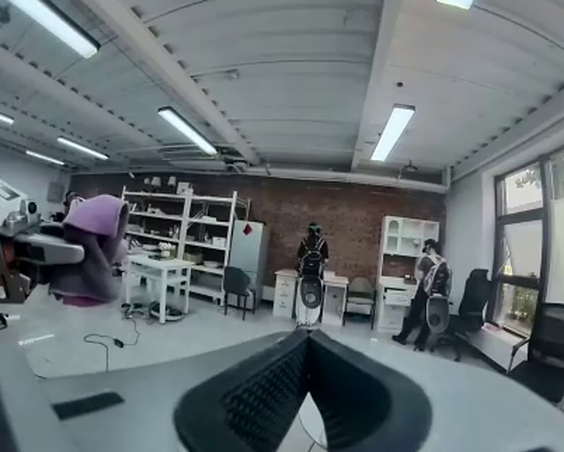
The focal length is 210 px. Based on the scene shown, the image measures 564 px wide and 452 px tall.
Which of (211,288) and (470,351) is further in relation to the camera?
(211,288)

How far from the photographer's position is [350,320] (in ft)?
11.23

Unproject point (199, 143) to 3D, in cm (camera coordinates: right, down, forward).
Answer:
(-125.1, -122.6, 300.3)

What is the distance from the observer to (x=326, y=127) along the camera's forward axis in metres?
2.80

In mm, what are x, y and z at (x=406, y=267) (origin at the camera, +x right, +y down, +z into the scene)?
(2330, 791, 3520)

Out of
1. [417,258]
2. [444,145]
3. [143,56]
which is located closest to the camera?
[143,56]

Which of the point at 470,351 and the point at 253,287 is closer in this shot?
the point at 470,351

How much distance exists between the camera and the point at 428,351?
2.18 metres

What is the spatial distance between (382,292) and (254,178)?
330.7cm

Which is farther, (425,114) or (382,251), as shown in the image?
(382,251)

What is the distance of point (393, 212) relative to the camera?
3.70m

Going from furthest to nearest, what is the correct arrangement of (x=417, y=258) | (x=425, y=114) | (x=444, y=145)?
(x=417, y=258)
(x=444, y=145)
(x=425, y=114)

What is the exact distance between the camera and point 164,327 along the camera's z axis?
96.94 inches

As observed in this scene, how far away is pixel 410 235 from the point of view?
10.913ft

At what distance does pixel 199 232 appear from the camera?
13.867ft

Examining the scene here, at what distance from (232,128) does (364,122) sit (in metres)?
2.03

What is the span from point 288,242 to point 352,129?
7.761 feet

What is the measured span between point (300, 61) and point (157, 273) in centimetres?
341.3

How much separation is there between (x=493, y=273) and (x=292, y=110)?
3698 mm

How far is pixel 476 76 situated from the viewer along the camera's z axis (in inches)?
46.29

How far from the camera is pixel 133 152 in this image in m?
4.52

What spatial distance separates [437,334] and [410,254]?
1433 mm

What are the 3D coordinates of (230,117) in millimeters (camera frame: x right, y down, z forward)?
(-779, -1597, 2908)
